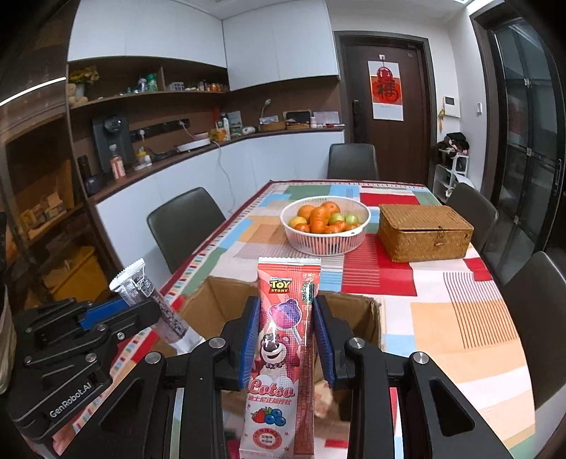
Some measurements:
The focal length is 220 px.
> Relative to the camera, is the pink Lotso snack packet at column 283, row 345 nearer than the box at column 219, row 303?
yes
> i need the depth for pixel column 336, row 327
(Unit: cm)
9.0
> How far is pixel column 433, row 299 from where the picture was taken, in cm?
37.8
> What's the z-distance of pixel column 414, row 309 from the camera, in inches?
14.6
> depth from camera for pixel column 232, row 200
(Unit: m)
1.753
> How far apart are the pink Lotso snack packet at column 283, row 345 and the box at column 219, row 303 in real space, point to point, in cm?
24.4
